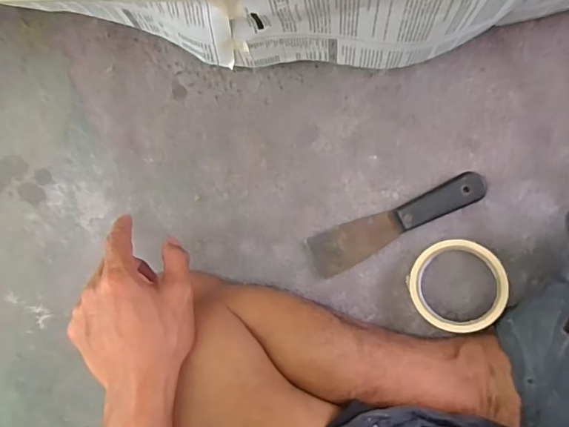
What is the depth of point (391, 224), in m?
0.51
